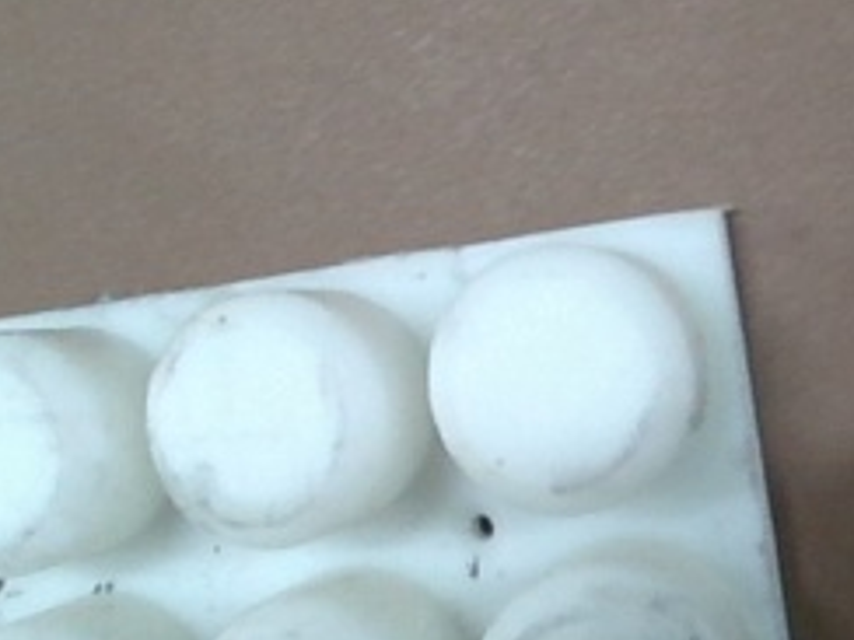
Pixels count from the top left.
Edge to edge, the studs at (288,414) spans 3 cm.
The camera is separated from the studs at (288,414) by 14 cm.
